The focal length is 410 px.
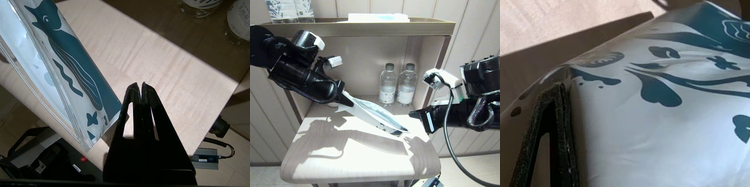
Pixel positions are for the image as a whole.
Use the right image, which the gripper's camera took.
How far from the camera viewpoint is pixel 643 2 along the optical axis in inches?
12.59

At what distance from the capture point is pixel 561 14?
0.271m

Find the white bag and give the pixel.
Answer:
(670, 163)

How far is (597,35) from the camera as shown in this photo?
0.957 ft

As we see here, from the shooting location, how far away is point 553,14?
267mm

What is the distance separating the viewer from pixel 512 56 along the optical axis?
0.814 ft

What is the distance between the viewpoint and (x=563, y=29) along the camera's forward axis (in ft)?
0.895
